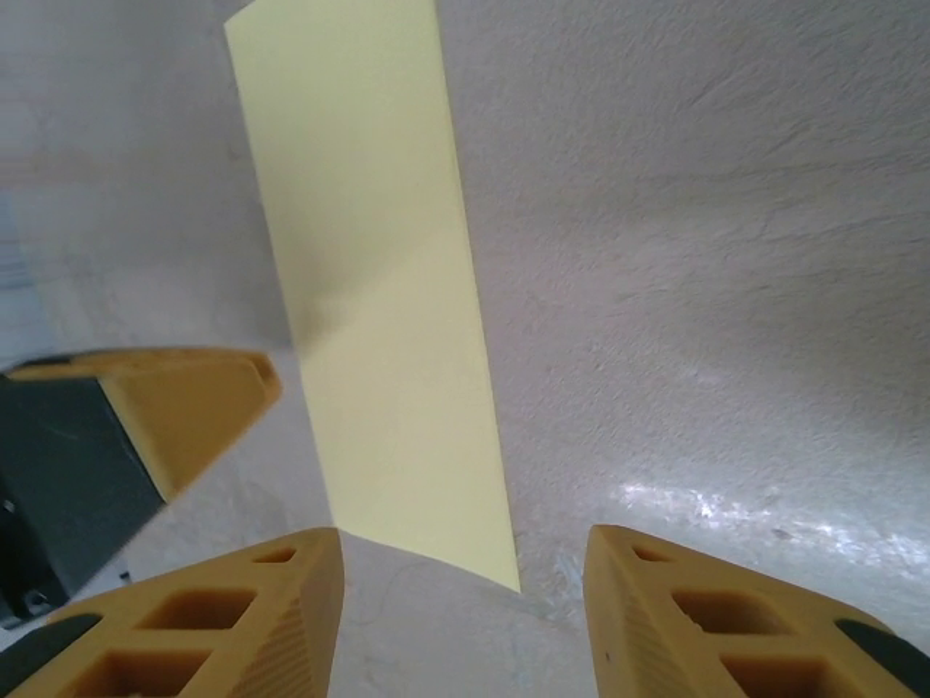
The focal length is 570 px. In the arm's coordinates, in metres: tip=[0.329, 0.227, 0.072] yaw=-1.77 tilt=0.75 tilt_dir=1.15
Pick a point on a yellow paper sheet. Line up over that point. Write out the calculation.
Yellow paper sheet: pixel (340, 79)
Where the gripper would land: (639, 428)
Error right in the image ≈ -0.105 m
Error up in the image ≈ 0.085 m
Image right, in the arm's axes = (cos(yaw), sin(yaw)) = (cos(-1.77), sin(-1.77)) = (-0.198, -0.980)
Image up, in the arm's axes = (-sin(yaw), cos(yaw)) = (0.980, -0.198)
Move = error right × image right + error up × image up = -0.105 × (-0.198, -0.980) + 0.085 × (0.980, -0.198) = (0.104, 0.086) m
Goal = tip + move = (0.329, 0.227) + (0.104, 0.086) = (0.433, 0.313) m
Distance to move = √(0.104² + 0.086²) = 0.135 m
Already lined up (within 0.02 m)? 0.135 ≥ 0.02, so no
